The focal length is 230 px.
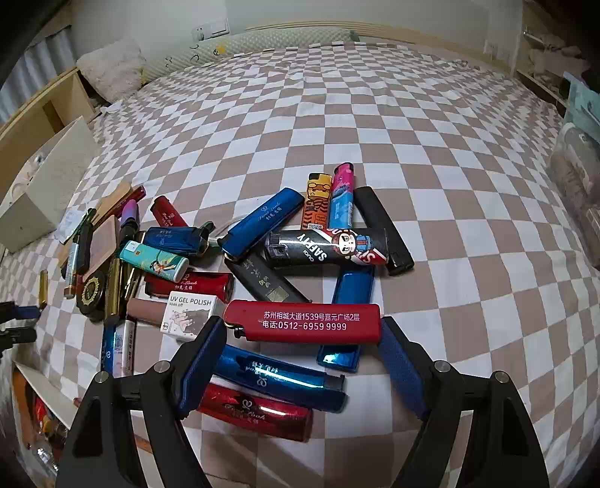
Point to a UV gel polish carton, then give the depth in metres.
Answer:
[189,311], 0.134 metres

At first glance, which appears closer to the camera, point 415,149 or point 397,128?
point 415,149

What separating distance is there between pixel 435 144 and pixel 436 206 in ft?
0.37

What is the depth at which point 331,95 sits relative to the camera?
11.97 inches

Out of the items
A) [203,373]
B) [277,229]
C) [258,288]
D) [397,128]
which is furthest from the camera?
[397,128]

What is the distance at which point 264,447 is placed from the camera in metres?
0.10

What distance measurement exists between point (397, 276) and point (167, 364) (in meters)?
0.15

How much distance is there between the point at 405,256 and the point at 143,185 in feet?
1.02

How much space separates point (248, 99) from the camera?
32.4 cm

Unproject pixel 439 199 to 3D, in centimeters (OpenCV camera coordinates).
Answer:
(12.6, -5.4, 18.2)

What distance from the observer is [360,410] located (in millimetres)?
109

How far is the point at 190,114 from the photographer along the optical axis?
0.33m

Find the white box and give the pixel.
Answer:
[49,187]

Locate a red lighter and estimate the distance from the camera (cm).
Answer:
(303, 320), 10.8 cm

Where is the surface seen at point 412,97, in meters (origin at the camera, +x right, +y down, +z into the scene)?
(0.192, -0.281, 0.298)

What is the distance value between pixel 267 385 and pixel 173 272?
0.10 meters

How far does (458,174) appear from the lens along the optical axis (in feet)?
0.65

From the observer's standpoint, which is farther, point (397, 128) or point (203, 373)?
point (397, 128)

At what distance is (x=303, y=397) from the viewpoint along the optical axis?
0.11 metres

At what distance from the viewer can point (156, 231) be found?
17.5 cm
